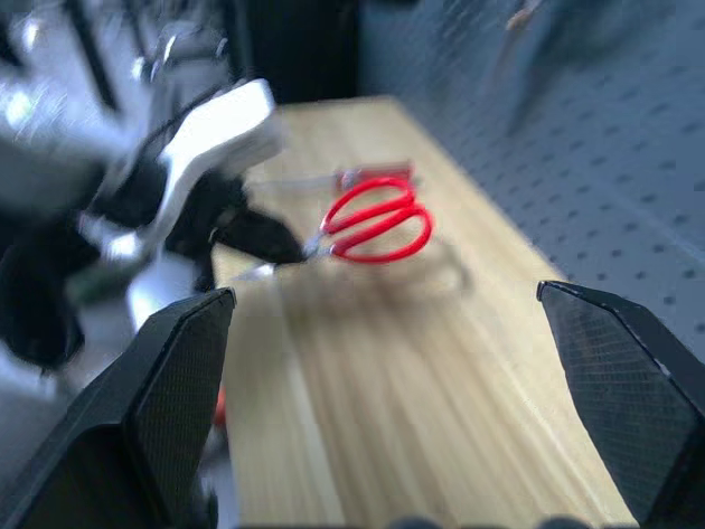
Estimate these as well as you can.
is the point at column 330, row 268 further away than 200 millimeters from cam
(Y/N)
Y
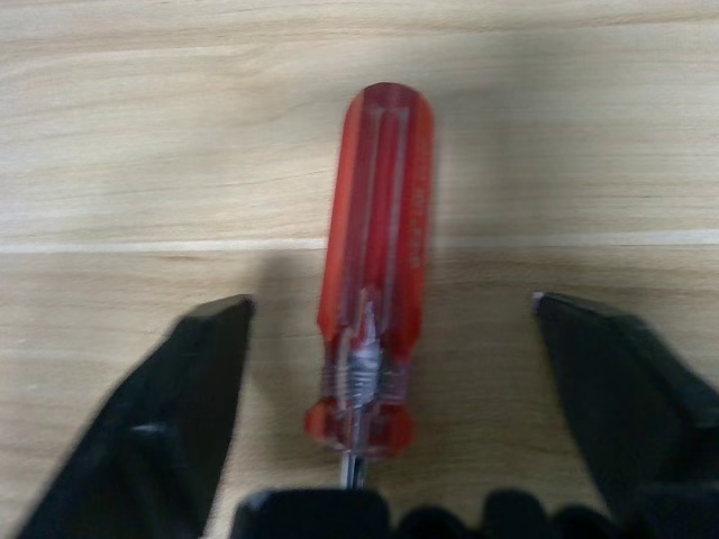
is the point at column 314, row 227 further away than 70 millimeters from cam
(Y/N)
Y
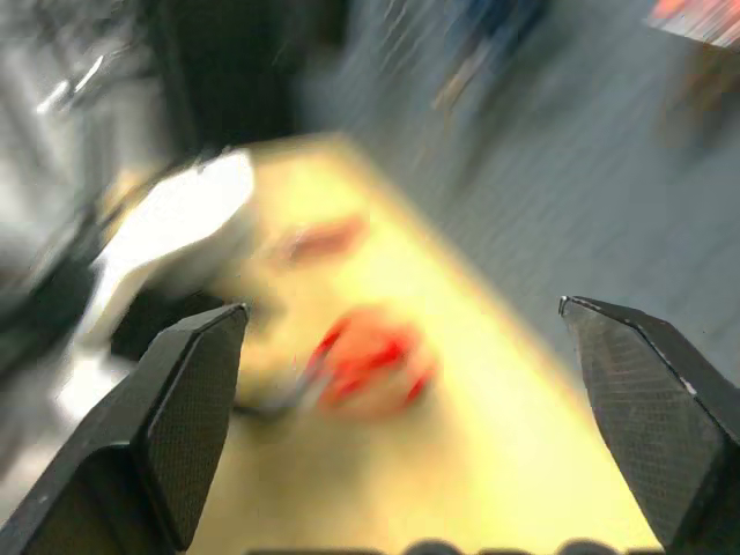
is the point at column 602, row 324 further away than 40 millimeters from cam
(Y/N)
Y
